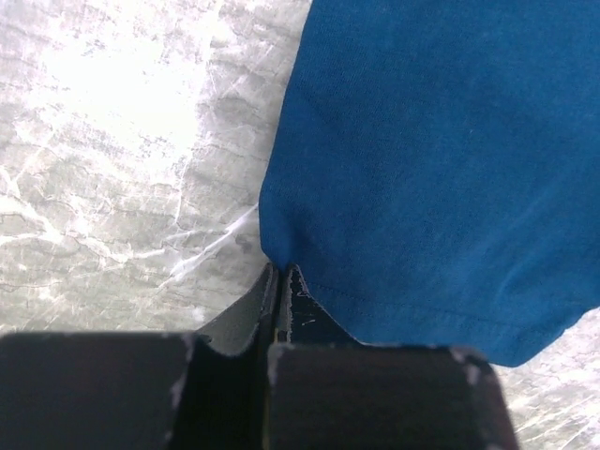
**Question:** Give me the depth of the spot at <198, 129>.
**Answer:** about 122 mm

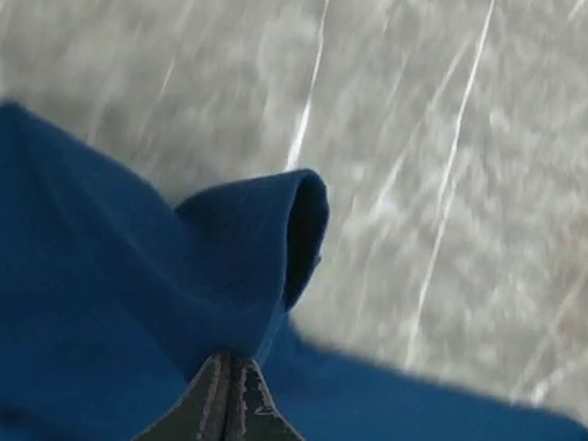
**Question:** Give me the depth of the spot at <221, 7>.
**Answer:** about 258 mm

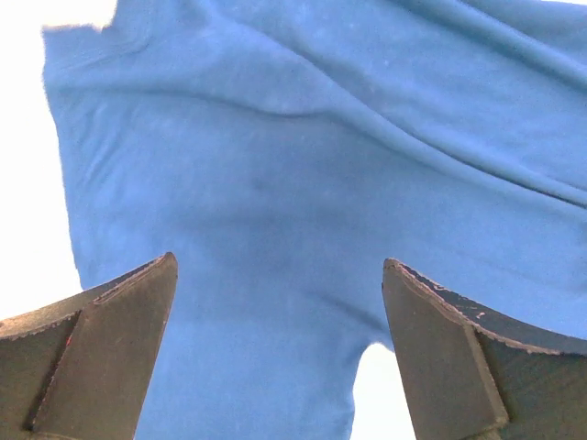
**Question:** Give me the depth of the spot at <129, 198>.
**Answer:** about 228 mm

